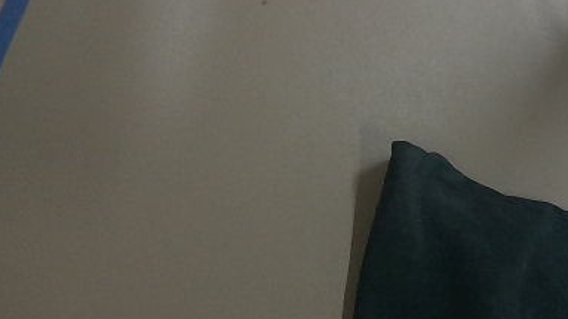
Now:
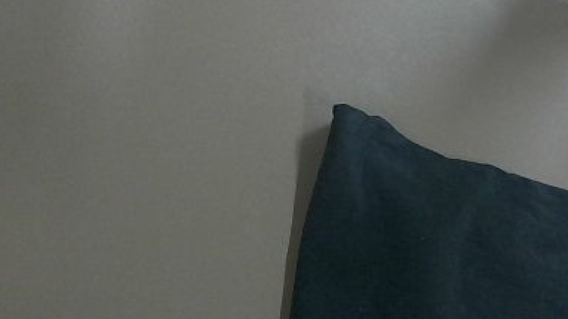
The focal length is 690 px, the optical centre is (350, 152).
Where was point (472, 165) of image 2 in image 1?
[529, 203]
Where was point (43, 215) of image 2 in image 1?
[106, 253]
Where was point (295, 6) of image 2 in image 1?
[352, 41]
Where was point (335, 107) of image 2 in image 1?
[394, 144]
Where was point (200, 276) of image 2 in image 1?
[260, 316]
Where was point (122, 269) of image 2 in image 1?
[183, 308]
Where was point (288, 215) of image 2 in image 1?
[346, 254]
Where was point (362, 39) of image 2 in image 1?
[418, 74]
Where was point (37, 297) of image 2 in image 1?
out of view
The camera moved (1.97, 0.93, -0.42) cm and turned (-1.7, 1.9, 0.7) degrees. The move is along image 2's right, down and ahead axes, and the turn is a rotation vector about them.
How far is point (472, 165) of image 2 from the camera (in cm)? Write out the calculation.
In image 1: (529, 203)
Lens distortion: small
Without the rotation = (529, 203) rotated by (1.7, -1.9, -0.7) degrees = (505, 180)
Parallax in x = 505 - 472 = 33 px
Pixels from centre = 505 - 350 = 155 px
Depth = (focal length * move right - pixels from centre * move ahead) / parallax = (690 * 1.97 - 155 * (-0.42)) / 33 = (1359.3 - (-65.1)) / 33 = 1424.4 / 33 = 43.2 cm
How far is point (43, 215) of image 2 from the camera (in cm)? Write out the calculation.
In image 1: (106, 253)
Lens distortion: small
Without the rotation = (106, 253) rotated by (1.7, -1.9, -0.7) degrees = (82, 236)
Parallax in x = 82 - 43 = 39 px
Pixels from centre = 82 - 350 = -268 px
Depth = (focal length * move right - pixels from centre * move ahead) / parallax = (690 * 1.97 - (-268) * (-0.42)) / 39 = (1359.3 - 112.56) / 39 = 1246.74 / 39 = 32.0 cm
